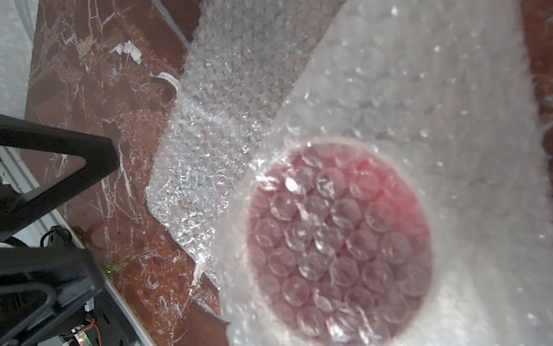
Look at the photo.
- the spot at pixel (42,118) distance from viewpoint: 45 centimetres.
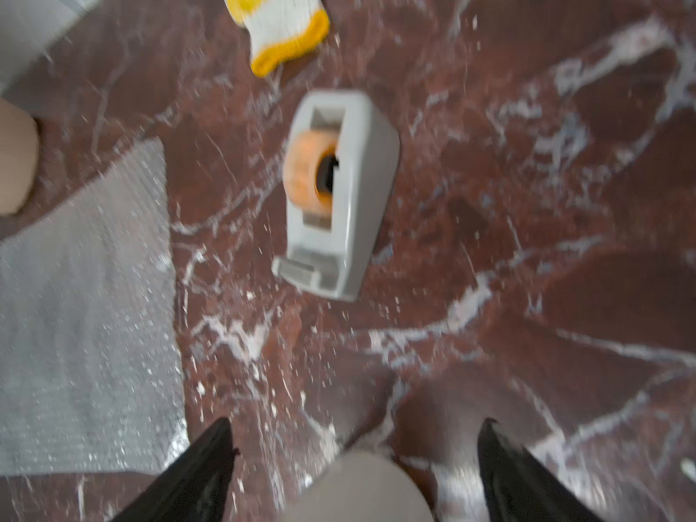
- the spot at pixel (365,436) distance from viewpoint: 20 centimetres.
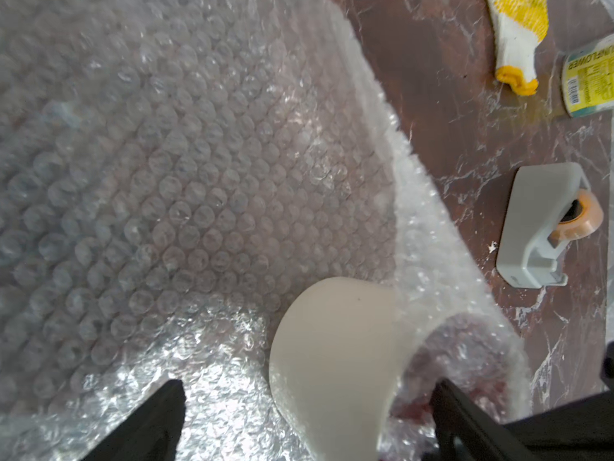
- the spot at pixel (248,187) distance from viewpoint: 15 centimetres.
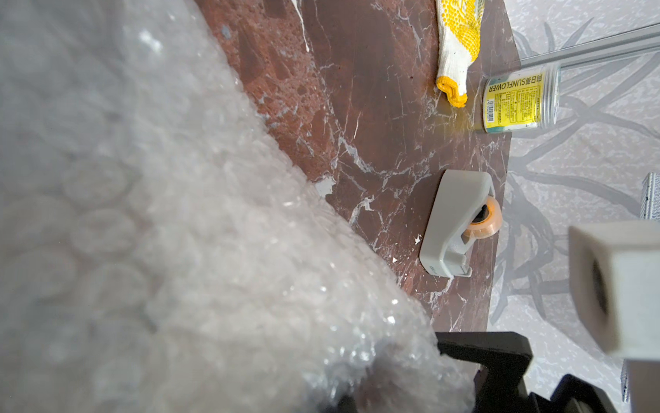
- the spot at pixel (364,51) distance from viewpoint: 20 centimetres.
